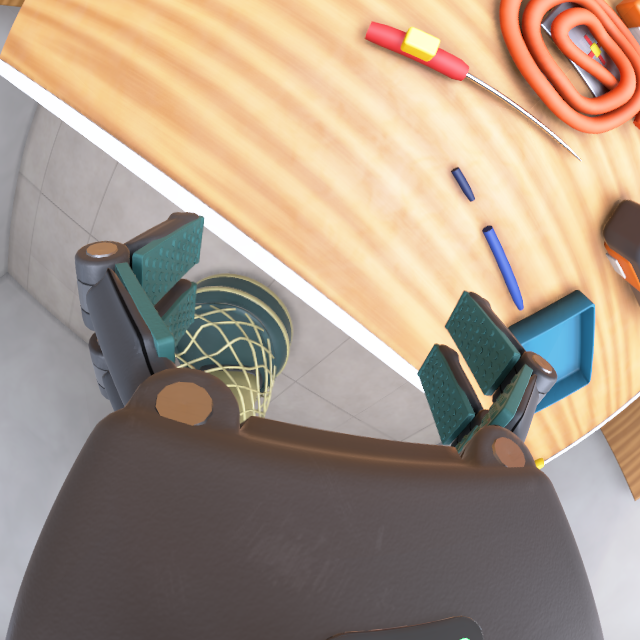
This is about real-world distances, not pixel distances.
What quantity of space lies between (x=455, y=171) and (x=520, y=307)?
23.2 centimetres

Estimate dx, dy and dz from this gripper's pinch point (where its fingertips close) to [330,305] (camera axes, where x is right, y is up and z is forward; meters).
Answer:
(0.012, 0.013, 0.293)

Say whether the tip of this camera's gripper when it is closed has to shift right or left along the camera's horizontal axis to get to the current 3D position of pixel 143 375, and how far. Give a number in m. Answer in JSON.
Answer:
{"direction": "left", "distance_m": 0.033}

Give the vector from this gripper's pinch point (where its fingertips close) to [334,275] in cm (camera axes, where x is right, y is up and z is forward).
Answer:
(1.7, 5.3, 27.3)

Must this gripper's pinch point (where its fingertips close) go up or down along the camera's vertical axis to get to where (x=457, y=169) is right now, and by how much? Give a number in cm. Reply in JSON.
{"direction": "up", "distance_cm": 16.8}

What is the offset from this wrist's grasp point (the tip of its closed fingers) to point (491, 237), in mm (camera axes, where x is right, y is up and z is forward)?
(218, 99, 209)

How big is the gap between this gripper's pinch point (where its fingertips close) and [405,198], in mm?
270

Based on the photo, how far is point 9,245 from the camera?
3.917 ft

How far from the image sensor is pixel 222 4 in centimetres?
20.1

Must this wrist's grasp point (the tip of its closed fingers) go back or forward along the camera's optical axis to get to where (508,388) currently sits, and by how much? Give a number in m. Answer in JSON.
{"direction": "back", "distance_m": 0.058}

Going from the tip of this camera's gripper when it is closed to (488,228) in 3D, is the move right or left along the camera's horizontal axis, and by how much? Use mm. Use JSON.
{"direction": "right", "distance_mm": 215}

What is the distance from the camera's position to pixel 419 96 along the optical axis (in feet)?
0.868

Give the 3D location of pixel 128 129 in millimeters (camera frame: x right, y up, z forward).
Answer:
(-253, 251, 289)

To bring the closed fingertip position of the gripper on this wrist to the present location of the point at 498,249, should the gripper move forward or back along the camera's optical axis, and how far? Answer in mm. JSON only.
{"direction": "forward", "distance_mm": 216}

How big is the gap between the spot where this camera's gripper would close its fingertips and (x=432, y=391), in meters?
0.063

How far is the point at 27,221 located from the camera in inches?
43.82

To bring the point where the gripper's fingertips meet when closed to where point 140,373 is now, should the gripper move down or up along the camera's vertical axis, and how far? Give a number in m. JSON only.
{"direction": "down", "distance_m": 0.016}

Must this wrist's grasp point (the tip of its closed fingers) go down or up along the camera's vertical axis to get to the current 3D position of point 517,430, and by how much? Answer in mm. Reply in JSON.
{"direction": "down", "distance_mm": 33}
